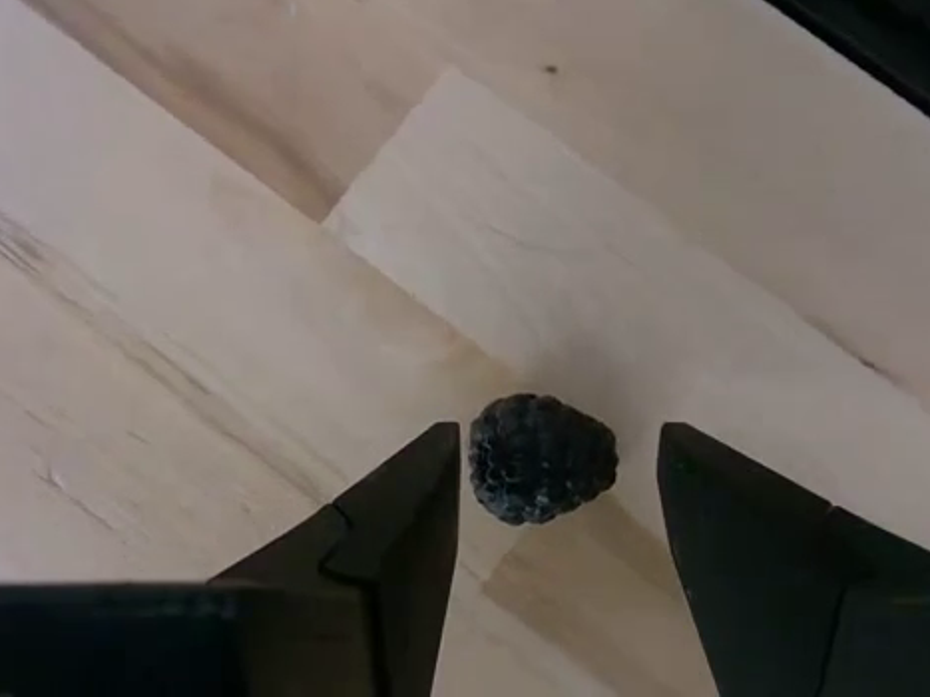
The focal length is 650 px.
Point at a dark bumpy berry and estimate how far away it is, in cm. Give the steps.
Location: (540, 451)
Opposite edges: (544, 397), (544, 520)
Apparent span = 520 - 397 = 123 px
Actual span ~ 2.1 cm
Depth = focal length * actual span / apparent span = 650 * 2.1 / 123 = 11.1 cm
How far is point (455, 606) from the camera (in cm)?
12.5
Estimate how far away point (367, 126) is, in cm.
13.1
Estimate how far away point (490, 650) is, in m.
0.125
